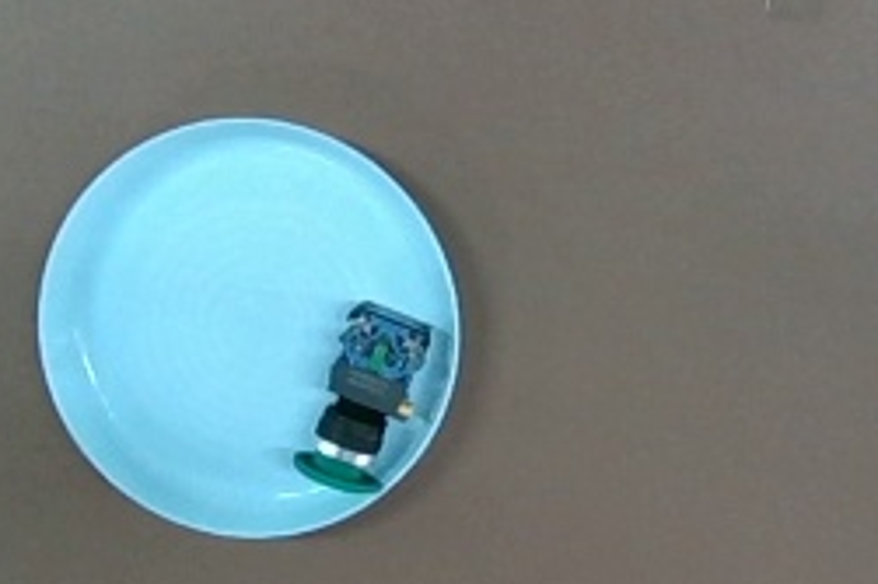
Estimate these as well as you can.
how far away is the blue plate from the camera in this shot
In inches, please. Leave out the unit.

23.6

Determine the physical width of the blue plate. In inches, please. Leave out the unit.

7.2

